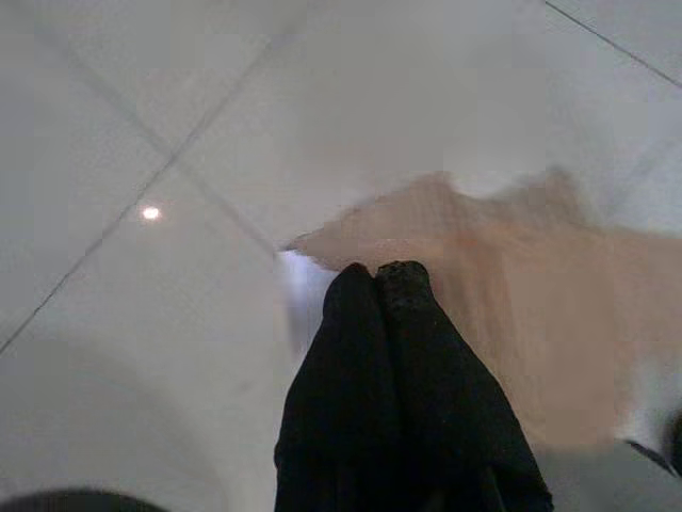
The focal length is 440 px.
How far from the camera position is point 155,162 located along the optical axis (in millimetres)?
708

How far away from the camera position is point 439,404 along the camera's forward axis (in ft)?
0.199

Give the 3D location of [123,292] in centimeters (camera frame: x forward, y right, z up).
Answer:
(69.7, -35.4, -5.9)

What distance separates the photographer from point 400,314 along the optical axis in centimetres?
7.6

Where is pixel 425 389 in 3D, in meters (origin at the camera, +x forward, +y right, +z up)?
(0.062, 0.012, -0.019)

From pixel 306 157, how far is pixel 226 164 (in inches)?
5.23

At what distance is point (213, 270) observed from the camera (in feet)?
2.131

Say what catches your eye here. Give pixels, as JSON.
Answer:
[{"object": "blurred tan scrap", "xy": [512, 309]}]

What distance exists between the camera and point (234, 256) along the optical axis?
0.646 metres

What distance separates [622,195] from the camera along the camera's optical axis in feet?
1.768

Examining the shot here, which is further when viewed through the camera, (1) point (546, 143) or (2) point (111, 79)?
(2) point (111, 79)

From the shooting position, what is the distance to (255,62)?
0.682 m

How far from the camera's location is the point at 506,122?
58.6 centimetres

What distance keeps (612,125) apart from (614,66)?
0.270 ft

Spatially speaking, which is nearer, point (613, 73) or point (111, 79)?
point (613, 73)

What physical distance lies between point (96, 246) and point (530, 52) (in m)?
0.725

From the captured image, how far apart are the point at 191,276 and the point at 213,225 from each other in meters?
0.084
